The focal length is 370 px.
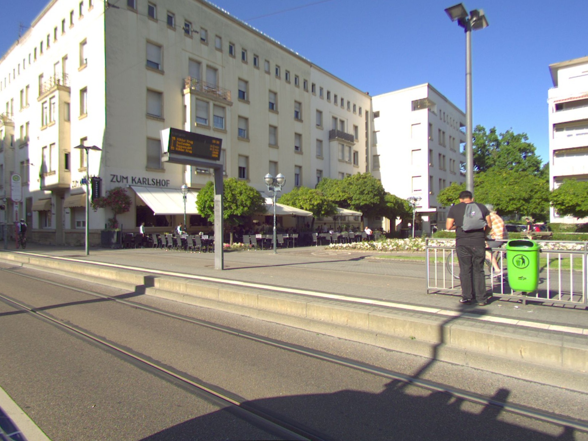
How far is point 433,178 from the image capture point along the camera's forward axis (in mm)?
47995

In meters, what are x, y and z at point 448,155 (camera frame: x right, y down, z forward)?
(21.70, -8.97, 53.03)

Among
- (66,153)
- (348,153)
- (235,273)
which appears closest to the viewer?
(235,273)

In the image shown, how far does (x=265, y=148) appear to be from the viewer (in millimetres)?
33909

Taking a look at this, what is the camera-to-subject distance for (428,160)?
152 feet

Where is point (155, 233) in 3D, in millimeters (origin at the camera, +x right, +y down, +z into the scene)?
(-9542, 904, 24812)

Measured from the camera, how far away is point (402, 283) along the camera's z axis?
792 centimetres

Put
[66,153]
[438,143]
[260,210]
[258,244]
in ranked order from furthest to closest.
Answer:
[438,143], [66,153], [260,210], [258,244]

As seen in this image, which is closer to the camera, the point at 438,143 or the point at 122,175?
the point at 122,175

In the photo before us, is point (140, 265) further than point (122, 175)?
No

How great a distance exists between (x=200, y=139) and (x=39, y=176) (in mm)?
24490

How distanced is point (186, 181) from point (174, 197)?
2027 mm

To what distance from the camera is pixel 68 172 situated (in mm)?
25472

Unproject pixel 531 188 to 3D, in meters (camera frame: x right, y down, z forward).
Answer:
(18.53, -2.40, 29.69)

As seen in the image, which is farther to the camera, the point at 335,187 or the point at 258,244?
the point at 335,187

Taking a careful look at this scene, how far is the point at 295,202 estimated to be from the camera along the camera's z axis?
1108 inches

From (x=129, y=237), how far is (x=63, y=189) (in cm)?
914

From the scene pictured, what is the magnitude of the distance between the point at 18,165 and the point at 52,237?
11.2m

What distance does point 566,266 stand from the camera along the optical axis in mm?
5284

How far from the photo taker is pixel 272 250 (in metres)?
21.9

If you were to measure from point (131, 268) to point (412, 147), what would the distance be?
43.2 metres

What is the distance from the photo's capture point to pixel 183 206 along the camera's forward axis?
79.0 feet

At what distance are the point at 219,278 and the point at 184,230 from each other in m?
19.5
